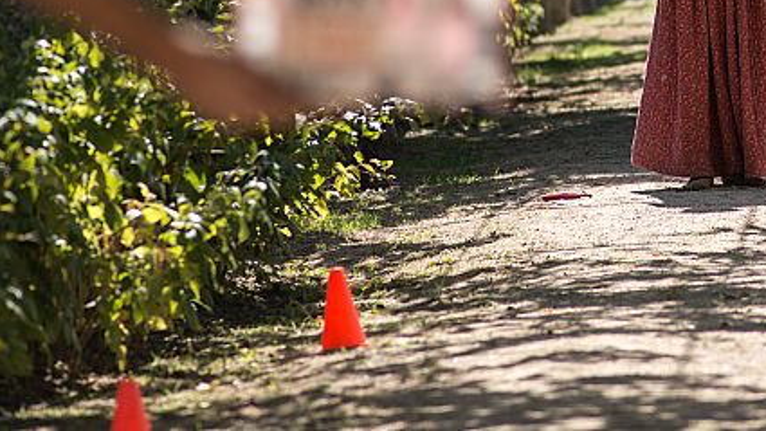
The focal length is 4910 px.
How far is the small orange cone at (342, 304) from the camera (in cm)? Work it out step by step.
Edges: (341, 267), (341, 350)
Real size ≈ 24.5 cm
Apparent size = 350 − 267 = 83 px
Distance = focal length × real size ÷ apparent size = 4910 × 24.5 ÷ 83 = 1449.3 cm
